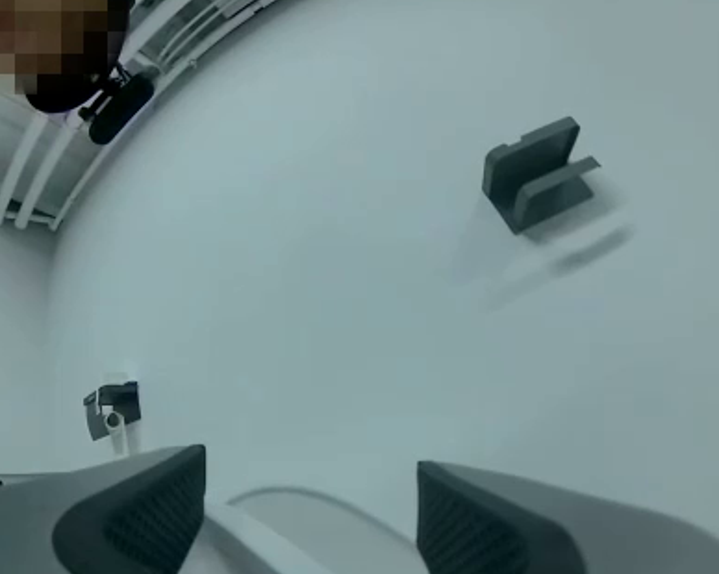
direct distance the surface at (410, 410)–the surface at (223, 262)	505 mm
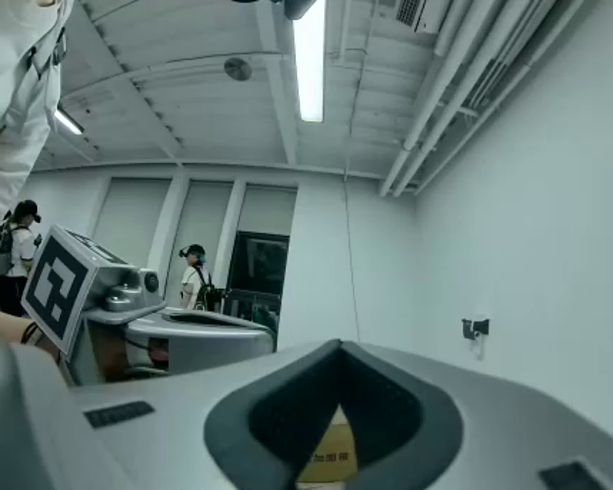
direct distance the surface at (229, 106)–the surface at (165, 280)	2194 mm
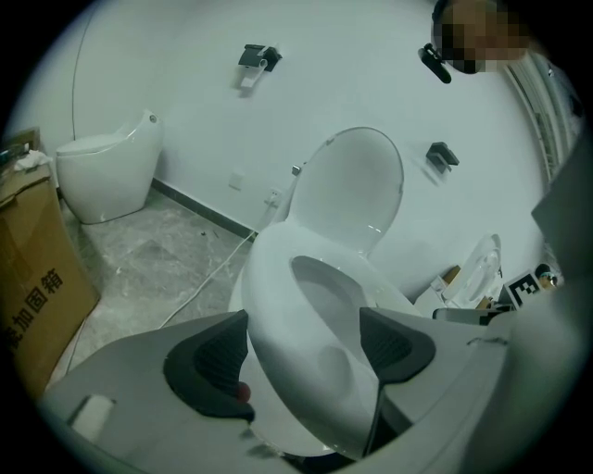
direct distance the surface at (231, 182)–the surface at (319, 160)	596 mm
